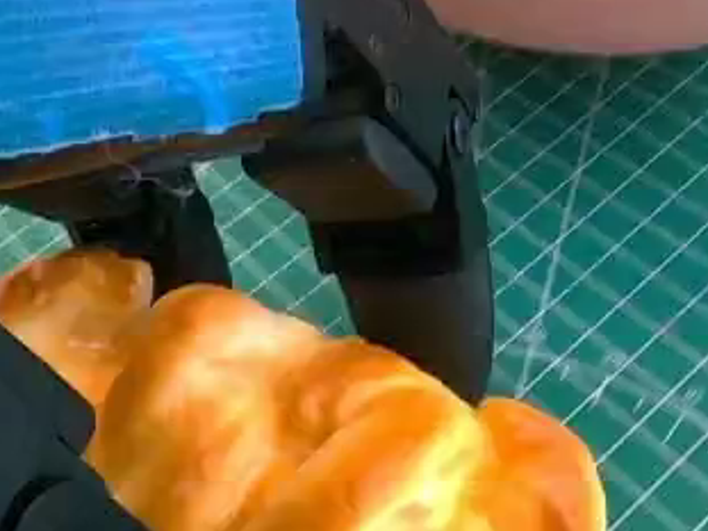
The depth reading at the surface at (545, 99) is 22.2 centimetres.
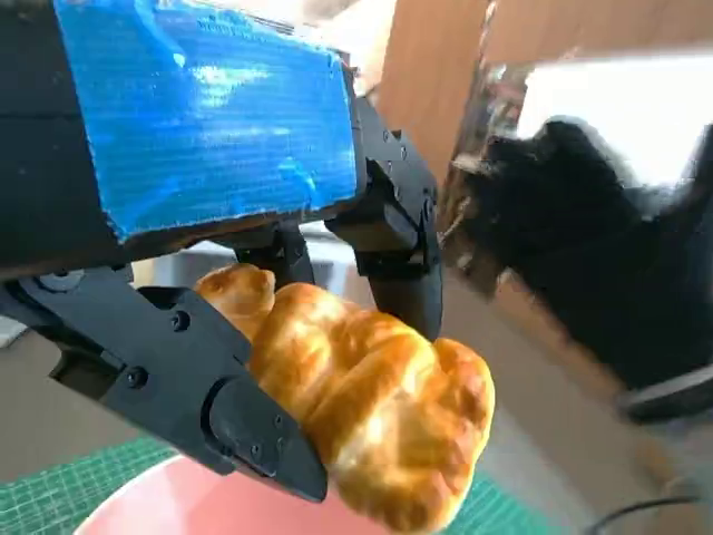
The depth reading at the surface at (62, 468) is 35.0 centimetres.
